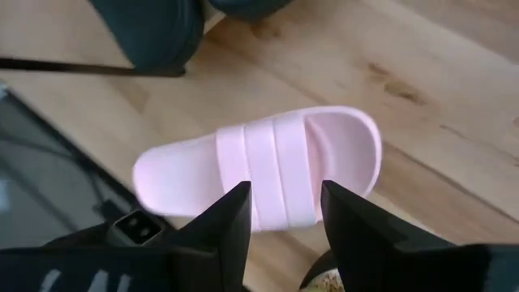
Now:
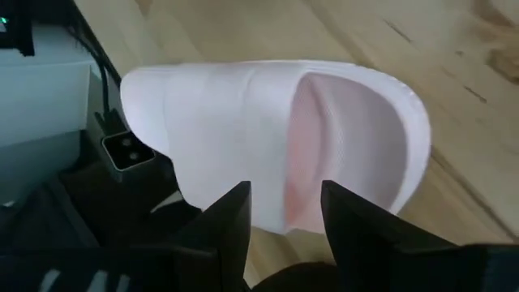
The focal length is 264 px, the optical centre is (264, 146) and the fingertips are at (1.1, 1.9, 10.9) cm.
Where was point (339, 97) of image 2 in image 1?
[327, 127]
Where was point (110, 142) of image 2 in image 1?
[121, 224]
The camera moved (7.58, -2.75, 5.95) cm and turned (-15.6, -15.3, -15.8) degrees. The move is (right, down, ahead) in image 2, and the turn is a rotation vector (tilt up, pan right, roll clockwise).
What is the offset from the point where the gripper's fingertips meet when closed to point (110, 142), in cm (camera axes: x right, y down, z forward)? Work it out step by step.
Same point in image 1: (121, 224)
Lens distortion: small
With the camera's turn undone = (121, 224) rotated by (15.6, 15.3, 15.8) degrees = (200, 119)
Shift in x = 200 - 110 = 90 px
Pixels from centre = 200 - 264 = -64 px
Depth = (focal length × move right - pixels from centre × move ahead) / shift = (264 × 7.58 - (-64) × 5.95) / 90 = (2001.12 - (-380.8)) / 90 = 2381.92 / 90 = 26.5 cm
Right of the camera ≈ -15.7 cm
Down from the camera ≈ -0.4 cm
From the fingertips = (right, down, depth) - fingertips = (-15.7, -0.4, 26.5) - (1.1, 1.9, 10.9) = (-16.8, -2.3, 15.6) cm
Is that point where the fingertips would close? no
